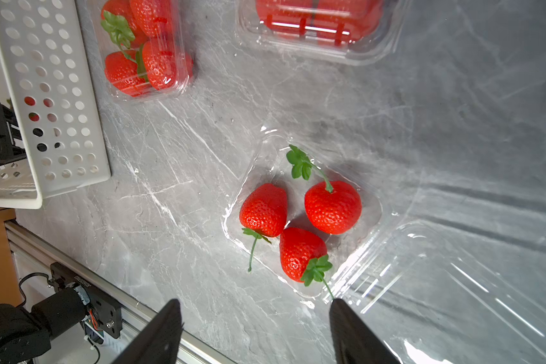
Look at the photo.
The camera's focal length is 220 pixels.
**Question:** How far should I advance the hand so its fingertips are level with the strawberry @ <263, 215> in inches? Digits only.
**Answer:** 3.3

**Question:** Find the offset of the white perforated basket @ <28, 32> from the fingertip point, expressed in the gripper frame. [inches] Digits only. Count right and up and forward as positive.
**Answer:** -9.2, 4.8, 7.7

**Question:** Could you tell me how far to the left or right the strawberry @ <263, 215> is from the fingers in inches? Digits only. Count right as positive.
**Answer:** 0.2

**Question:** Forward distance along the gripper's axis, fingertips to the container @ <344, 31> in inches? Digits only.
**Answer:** 3.3

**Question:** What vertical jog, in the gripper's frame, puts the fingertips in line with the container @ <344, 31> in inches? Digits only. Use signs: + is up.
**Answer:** 4.2

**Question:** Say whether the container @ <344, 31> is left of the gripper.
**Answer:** No

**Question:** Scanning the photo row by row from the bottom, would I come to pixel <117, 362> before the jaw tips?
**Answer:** Yes

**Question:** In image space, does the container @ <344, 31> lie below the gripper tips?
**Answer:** No

